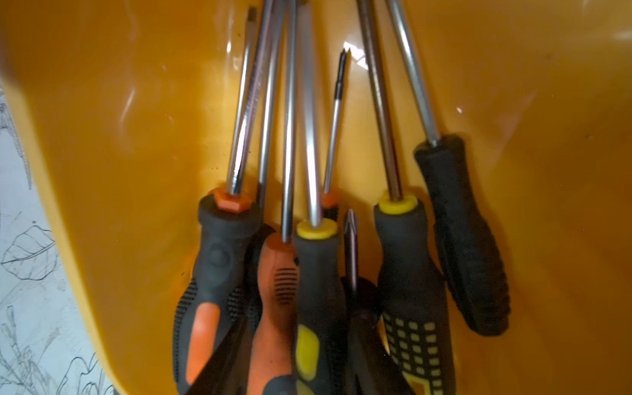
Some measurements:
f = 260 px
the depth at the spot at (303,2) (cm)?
8.7
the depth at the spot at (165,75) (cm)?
8.2
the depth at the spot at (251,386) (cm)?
9.7
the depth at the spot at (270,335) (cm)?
9.8
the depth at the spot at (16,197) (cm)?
18.9
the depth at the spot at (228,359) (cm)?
7.3
